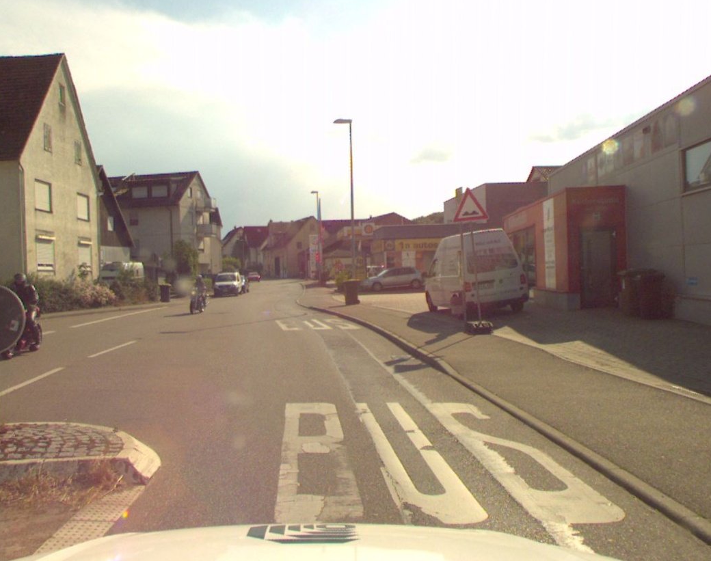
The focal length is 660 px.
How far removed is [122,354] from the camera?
13.0 m

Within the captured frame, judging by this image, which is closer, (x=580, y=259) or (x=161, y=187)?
(x=580, y=259)

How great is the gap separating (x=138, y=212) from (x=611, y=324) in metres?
59.2

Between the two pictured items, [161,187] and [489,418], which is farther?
[161,187]

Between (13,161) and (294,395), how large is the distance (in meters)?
24.6

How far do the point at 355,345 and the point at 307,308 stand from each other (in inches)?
579

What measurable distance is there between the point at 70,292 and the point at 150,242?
38770mm

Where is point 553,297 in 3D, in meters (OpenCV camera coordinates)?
(5.50, 0.48, 19.58)

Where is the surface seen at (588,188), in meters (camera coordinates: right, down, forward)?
(5.91, -2.38, 17.90)

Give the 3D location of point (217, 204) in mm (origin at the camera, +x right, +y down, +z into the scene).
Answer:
(-15582, -8288, 71761)

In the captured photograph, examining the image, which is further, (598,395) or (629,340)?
(629,340)

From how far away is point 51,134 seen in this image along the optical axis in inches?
1219

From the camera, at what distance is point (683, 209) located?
47.6 ft

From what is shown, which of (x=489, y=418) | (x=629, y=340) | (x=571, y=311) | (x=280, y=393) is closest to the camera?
(x=489, y=418)

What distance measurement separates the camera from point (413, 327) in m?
17.3

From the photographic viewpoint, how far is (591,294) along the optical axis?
18.1 meters

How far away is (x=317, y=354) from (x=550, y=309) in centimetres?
855

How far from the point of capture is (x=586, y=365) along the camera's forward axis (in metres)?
10.1

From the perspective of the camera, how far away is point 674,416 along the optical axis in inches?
271

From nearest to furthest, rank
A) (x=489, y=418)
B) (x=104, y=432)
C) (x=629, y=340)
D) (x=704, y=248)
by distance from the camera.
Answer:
(x=104, y=432)
(x=489, y=418)
(x=629, y=340)
(x=704, y=248)

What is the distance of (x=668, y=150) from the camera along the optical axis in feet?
49.8

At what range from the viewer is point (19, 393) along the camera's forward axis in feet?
28.2

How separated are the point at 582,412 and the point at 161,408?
4.59 m
